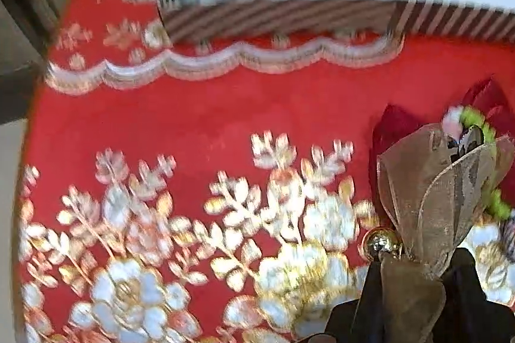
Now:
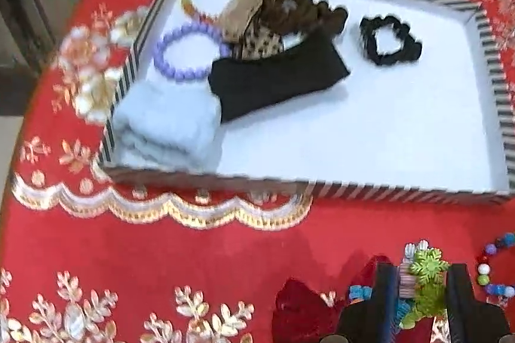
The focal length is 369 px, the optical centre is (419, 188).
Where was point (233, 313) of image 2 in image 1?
[328, 155]
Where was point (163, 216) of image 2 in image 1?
[233, 66]
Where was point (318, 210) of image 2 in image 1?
[412, 47]
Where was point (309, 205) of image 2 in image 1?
[402, 42]
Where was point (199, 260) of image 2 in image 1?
[281, 105]
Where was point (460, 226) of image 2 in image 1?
out of view
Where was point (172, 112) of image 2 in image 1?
out of view
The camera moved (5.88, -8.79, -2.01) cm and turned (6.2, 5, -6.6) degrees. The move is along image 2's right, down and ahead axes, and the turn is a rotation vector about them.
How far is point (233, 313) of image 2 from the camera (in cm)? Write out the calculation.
In image 1: (328, 155)
Lens distortion: too large to triangulate
Depth by eye: about 21.6 cm
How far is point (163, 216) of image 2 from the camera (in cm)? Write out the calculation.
In image 1: (233, 66)
Lens distortion: too large to triangulate
Depth by eye: about 21.5 cm
